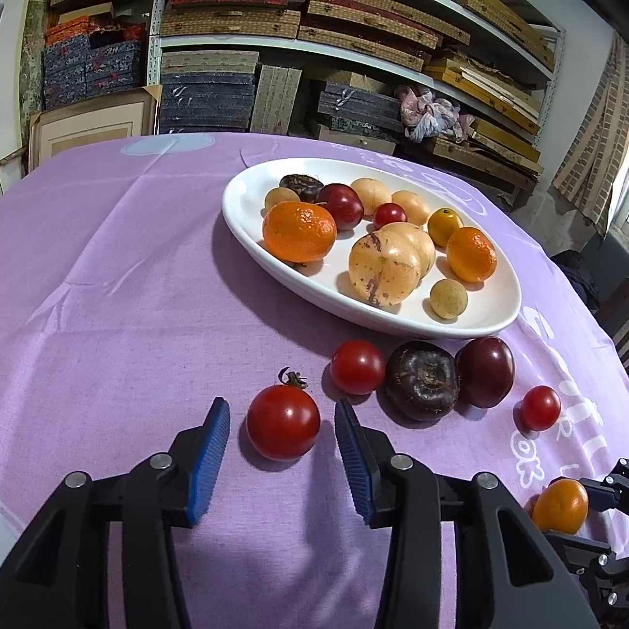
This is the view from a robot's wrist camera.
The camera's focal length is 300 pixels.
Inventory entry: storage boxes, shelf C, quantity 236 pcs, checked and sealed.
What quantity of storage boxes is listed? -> 236 pcs
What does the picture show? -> A robot gripper reaches toward a tomato on a cloth-covered table, with more fruit and vegetables around it and on a white plate, and shelves of boxes behind.
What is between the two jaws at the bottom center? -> A red tomato
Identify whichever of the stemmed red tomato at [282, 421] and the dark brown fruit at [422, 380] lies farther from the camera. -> The dark brown fruit is more distant.
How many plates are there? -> One
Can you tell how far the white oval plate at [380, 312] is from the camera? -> It's 135 millimetres away.
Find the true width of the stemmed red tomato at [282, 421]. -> I'd put it at 31 millimetres.
